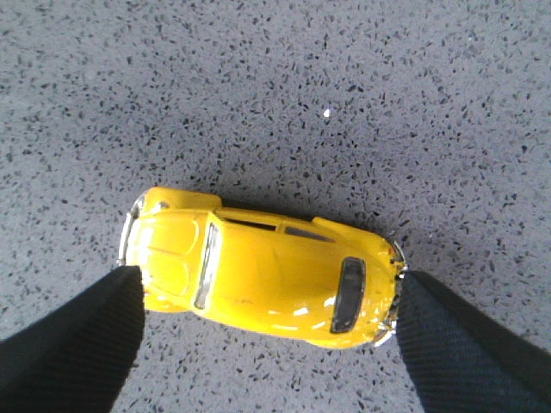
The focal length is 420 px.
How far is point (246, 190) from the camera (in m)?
0.185
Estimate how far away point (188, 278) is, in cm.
15.0
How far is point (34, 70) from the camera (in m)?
0.193
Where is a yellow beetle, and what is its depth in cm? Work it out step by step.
Pixel: (316, 280)
Edges: (247, 329), (272, 213)
Apparent size = √((272 − 247)² + (329 − 213)²) = 119 px
Real size ≈ 4.2 cm
Distance from the camera = focal length × real size ÷ apparent size = 420 × 4.2 ÷ 119 = 14.8 cm
